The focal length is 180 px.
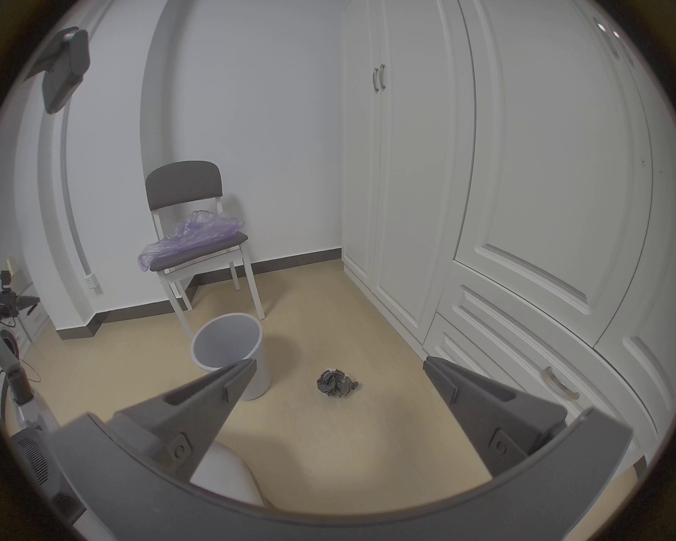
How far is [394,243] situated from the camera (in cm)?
69.3

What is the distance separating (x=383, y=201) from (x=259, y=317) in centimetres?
79.7

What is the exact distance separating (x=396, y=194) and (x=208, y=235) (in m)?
0.707

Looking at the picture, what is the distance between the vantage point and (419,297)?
613 millimetres

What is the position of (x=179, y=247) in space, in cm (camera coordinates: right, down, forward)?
(-55.4, -8.3, 51.4)

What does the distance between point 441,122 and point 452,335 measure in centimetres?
61.2

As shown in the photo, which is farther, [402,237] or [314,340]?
[314,340]

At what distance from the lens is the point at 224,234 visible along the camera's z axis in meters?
0.606

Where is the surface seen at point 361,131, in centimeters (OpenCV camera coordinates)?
(11.7, -64.6, 71.0)

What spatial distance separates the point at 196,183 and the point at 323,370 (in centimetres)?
105.2

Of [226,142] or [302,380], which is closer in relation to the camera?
[302,380]

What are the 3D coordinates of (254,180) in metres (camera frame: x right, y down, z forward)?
(-0.519, -0.566, 1.012)

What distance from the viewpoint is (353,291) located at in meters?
1.105

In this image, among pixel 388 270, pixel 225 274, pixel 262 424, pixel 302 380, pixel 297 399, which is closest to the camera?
pixel 262 424

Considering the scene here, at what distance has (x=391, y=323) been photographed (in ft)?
2.737

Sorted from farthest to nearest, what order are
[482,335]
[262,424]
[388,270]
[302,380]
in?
[388,270] → [302,380] → [262,424] → [482,335]

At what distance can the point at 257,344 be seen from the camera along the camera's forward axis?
45.7 centimetres

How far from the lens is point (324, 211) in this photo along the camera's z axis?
1283 mm

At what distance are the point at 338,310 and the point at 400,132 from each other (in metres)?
0.834

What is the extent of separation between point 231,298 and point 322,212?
849 mm

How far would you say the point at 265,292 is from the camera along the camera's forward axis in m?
1.083

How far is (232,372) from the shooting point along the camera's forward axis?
70mm

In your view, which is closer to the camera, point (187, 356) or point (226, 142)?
point (187, 356)
